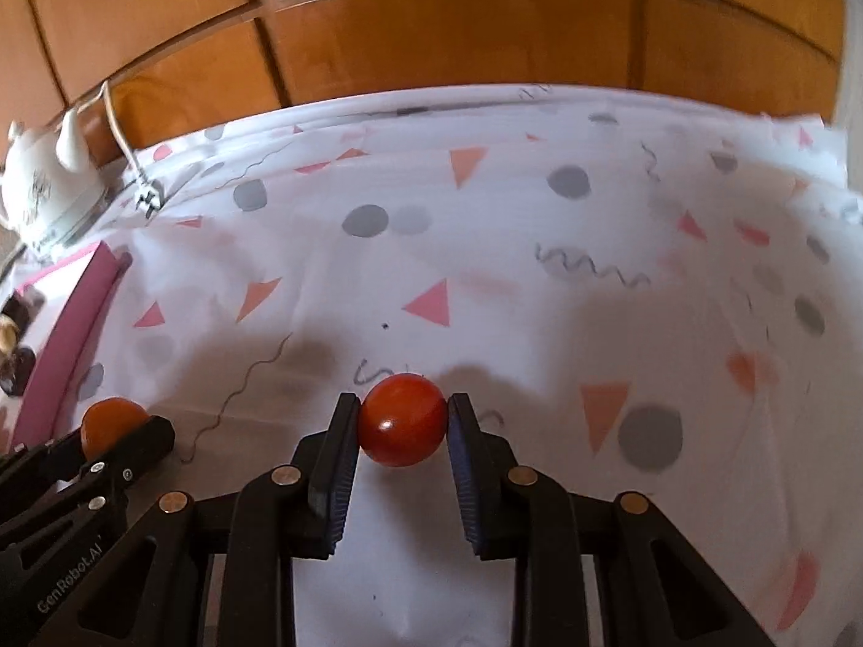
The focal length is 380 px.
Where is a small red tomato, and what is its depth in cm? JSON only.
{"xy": [402, 424], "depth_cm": 10.5}
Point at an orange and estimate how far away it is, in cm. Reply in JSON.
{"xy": [112, 418], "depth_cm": 12.5}
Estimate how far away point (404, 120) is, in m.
0.33
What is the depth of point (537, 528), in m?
0.06
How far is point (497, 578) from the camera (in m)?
0.10
